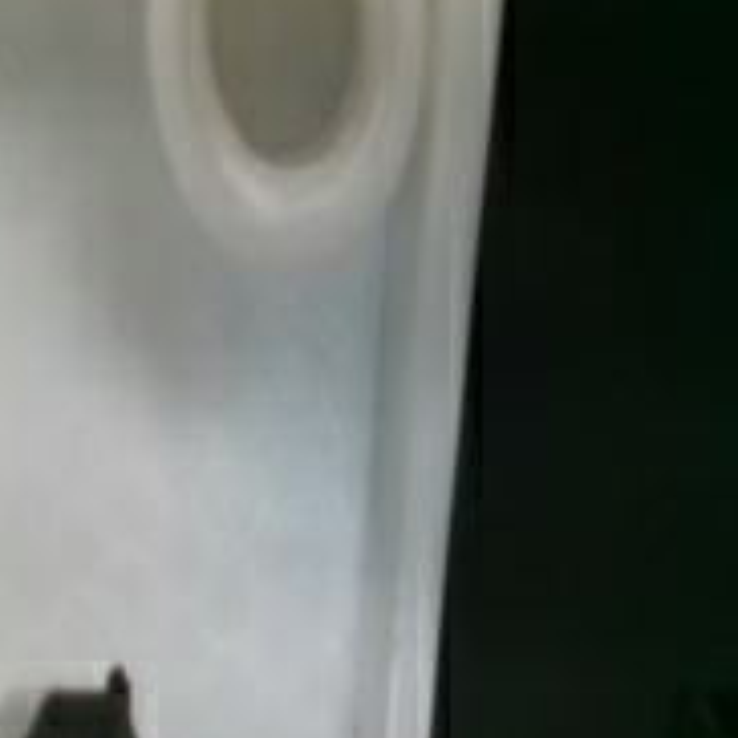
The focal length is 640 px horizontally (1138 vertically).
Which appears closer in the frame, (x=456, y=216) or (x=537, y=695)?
(x=456, y=216)

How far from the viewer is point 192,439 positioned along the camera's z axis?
0.111 meters

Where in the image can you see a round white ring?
(293, 91)

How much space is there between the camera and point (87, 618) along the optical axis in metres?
0.115

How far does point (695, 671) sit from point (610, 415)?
4.5 centimetres

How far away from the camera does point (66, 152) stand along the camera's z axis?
10.0 cm

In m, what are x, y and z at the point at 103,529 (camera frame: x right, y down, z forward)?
(-0.047, 0.016, 0.112)

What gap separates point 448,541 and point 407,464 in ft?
0.043

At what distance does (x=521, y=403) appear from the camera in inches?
5.25

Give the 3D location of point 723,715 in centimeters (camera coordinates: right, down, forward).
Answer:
(5.3, 2.9, 9.7)

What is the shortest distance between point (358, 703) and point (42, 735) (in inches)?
2.20

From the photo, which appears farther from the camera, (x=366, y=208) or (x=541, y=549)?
(x=541, y=549)

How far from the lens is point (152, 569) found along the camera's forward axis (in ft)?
0.375

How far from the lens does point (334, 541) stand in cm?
11.7

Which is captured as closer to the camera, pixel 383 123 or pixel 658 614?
pixel 383 123

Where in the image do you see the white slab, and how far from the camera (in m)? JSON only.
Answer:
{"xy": [143, 476], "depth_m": 0.111}

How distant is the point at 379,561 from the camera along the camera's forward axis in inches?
4.69

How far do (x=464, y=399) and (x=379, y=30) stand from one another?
4.0cm

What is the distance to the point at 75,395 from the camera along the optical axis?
107 mm
